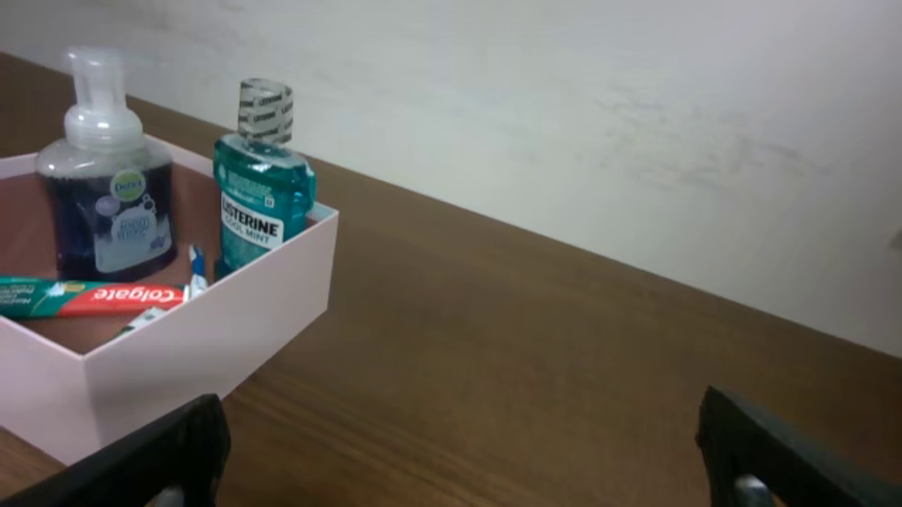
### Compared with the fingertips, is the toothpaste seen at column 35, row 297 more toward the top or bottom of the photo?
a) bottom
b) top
b)

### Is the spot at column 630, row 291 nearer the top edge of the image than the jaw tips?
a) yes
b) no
a)

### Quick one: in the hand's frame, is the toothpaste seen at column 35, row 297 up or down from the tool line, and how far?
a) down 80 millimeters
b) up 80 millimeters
a)

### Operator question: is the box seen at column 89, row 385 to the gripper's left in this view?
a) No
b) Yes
b)

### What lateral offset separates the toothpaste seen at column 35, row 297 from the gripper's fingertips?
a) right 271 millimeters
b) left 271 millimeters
b)

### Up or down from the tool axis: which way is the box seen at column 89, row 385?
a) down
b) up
a)

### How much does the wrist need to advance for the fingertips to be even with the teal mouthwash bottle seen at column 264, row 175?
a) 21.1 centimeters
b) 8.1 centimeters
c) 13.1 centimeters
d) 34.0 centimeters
a)

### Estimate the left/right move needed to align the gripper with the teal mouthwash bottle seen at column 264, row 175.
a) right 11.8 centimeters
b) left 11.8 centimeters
b)

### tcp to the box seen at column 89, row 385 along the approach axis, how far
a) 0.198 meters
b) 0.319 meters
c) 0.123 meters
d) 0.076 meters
d)

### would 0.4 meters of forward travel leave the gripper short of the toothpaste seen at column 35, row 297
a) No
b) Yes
a)

